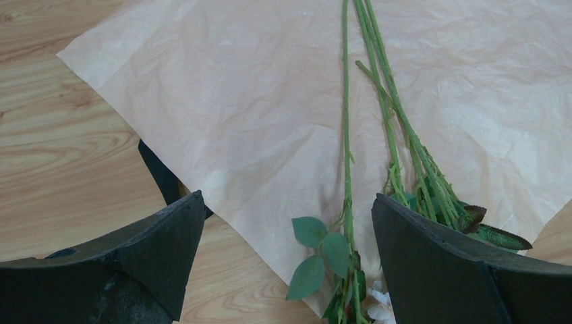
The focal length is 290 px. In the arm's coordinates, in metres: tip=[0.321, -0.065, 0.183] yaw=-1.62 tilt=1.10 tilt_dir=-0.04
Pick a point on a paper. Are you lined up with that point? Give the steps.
Paper: at (215, 71)
Going straight down, the gripper lands at: (290, 213)
Offset right in the picture ≈ -0.088 m
Offset up in the picture ≈ 0.159 m
Picture right, in the arm's axes = (cos(yaw), sin(yaw)) = (cos(-1.62), sin(-1.62)) = (-0.049, -0.999)
Picture up, in the arm's axes = (-sin(yaw), cos(yaw)) = (0.999, -0.049)
Move = offset right * picture right + offset up * picture up = -0.088 * (-0.049, -0.999) + 0.159 * (0.999, -0.049) = (0.163, 0.080) m
Target = tip + move = (0.321, -0.065) + (0.163, 0.080) = (0.484, 0.015) m
Distance to move = sqrt(0.163^2 + 0.080^2) = 0.182 m
Lined up (within 0.02 m)? 0.182 >= 0.02, so no
